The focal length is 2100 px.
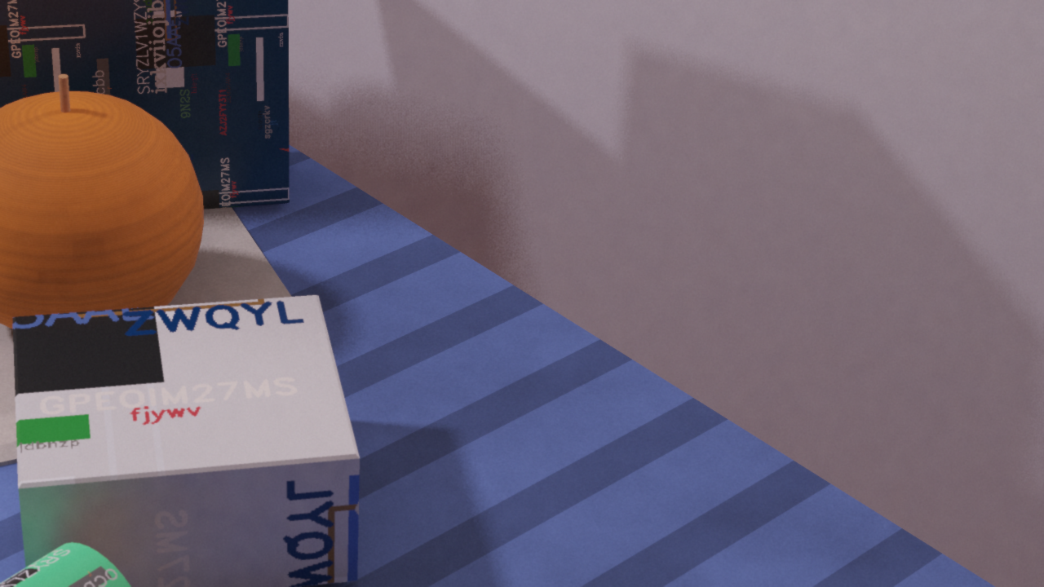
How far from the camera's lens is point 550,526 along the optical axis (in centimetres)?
52.8

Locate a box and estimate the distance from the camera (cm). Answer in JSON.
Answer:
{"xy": [188, 443], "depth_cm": 48.3}

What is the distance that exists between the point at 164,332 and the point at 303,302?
0.121ft

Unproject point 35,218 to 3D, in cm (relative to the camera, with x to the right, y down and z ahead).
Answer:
(-12.5, -1.9, 54.0)

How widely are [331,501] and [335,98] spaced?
0.712 m

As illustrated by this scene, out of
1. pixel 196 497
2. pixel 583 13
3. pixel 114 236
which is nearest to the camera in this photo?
pixel 196 497

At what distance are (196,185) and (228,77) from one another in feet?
0.196

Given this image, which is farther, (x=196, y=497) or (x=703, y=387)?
(x=703, y=387)

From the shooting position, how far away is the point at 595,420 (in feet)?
1.860

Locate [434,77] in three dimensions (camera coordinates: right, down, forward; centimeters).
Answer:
(-4.6, -11.4, 110.6)

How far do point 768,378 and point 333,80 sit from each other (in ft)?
1.078

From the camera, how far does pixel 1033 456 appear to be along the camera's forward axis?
0.889m

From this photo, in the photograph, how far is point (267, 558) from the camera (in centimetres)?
49.4

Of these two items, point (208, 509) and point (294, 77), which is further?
point (294, 77)

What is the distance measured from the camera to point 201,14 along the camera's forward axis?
0.609 meters

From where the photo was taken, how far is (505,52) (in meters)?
1.056

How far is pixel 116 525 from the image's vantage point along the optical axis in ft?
1.571

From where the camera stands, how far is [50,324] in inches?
20.48
